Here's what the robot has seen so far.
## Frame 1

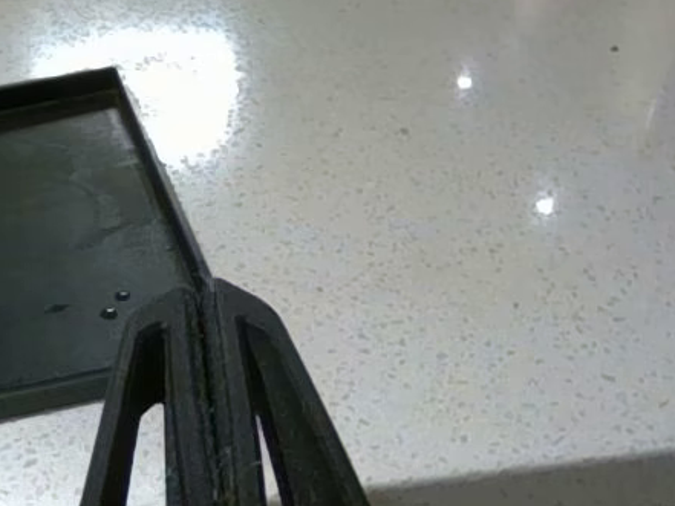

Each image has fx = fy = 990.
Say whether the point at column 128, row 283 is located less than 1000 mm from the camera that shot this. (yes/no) yes
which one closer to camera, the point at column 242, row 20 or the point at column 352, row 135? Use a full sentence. Between the point at column 242, row 20 and the point at column 352, row 135, the one more in the foreground is the point at column 352, row 135.
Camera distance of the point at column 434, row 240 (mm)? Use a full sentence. The distance between the camera and the point at column 434, row 240 comes out to 488 mm.
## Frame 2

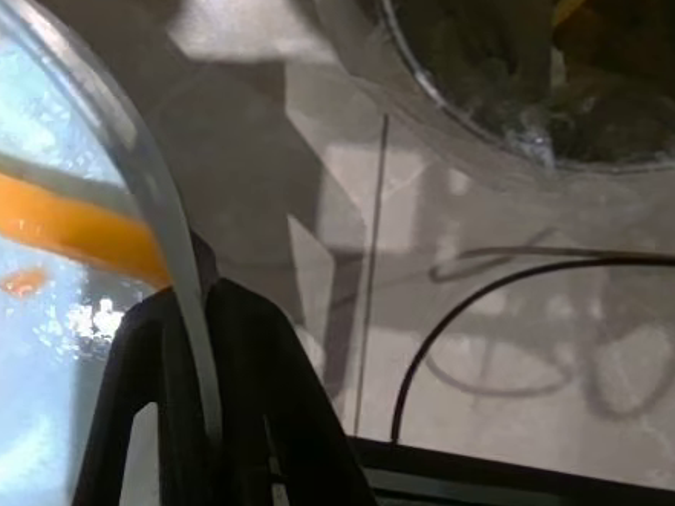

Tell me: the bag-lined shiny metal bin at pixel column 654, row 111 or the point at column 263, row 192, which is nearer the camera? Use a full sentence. Between the bag-lined shiny metal bin at pixel column 654, row 111 and the point at column 263, row 192, the one that comes first in depth is the bag-lined shiny metal bin at pixel column 654, row 111.
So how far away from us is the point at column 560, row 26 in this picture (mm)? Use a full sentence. Measured from the camera, the point at column 560, row 26 is 561 mm away.
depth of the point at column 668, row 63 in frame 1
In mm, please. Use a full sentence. The estimated depth of the point at column 668, row 63 in frame 1 from the camera is 630 mm.
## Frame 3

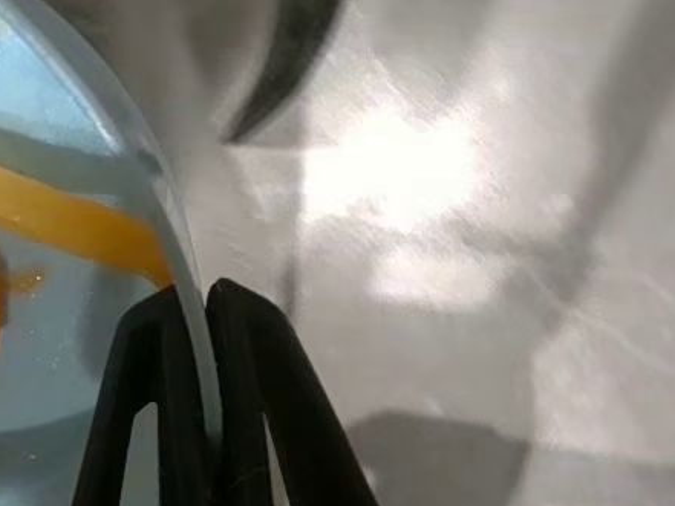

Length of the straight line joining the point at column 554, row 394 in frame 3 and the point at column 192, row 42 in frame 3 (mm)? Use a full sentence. Measured in 3D, the distance from the point at column 554, row 394 in frame 3 to the point at column 192, row 42 in frame 3 is 287 mm.
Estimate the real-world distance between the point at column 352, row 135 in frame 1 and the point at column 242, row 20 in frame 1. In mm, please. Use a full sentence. The point at column 352, row 135 in frame 1 and the point at column 242, row 20 in frame 1 are 141 mm apart.
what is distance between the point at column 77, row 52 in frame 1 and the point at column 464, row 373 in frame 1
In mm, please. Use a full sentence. The real-world distance between the point at column 77, row 52 in frame 1 and the point at column 464, row 373 in frame 1 is approximately 325 mm.
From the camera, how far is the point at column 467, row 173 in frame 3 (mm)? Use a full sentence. Looking through the camera, the point at column 467, row 173 in frame 3 is about 555 mm away.
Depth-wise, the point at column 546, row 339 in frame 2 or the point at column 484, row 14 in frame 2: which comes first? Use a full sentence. Of the point at column 484, row 14 in frame 2 and the point at column 546, row 339 in frame 2, the one nearer the lens is the point at column 484, row 14 in frame 2.
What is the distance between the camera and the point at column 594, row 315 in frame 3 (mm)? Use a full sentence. The distance between the camera and the point at column 594, row 315 in frame 3 comes out to 579 mm.
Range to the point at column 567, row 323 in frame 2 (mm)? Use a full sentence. In camera coordinates, the point at column 567, row 323 in frame 2 has a depth of 796 mm.
